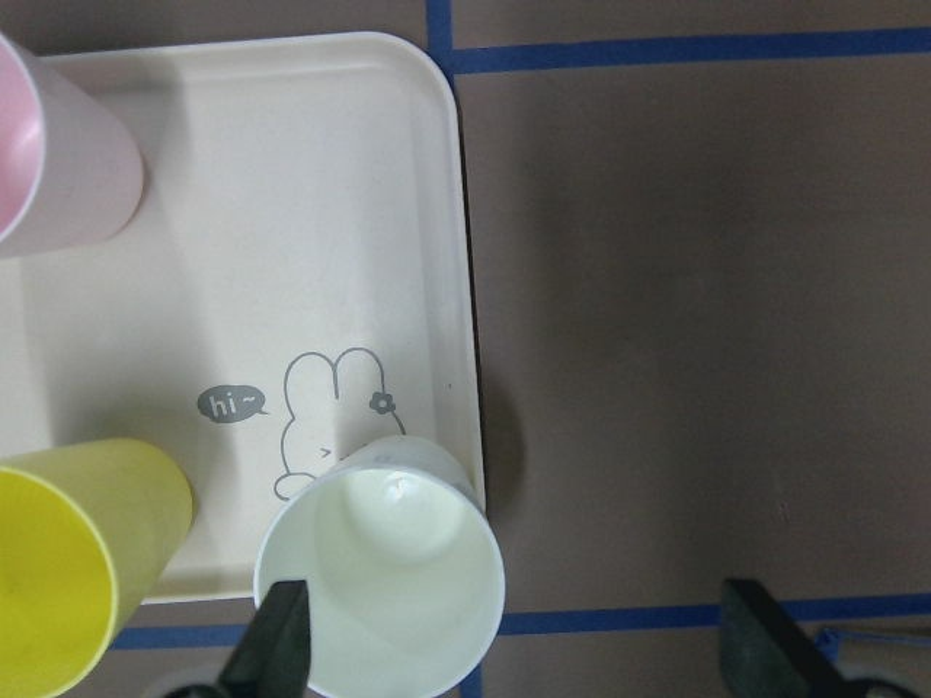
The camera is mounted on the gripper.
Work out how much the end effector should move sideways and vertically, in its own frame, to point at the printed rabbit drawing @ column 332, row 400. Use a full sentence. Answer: It's 71 mm left and 22 mm up in the gripper's frame.
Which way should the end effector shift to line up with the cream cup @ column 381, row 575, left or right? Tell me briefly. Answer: Pretty sure it's left.
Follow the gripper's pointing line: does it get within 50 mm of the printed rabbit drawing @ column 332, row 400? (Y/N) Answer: N
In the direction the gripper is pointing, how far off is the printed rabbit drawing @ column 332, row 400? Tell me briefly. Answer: The printed rabbit drawing @ column 332, row 400 is 128 mm ahead.
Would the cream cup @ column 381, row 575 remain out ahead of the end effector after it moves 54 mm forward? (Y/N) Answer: Y
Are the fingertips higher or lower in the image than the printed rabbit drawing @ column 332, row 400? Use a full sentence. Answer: The fingertips are lower in the image.
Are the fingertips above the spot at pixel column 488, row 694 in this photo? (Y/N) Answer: Y.
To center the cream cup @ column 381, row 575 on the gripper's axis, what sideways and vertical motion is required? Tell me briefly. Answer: You'd move 50 mm left and 49 mm down.
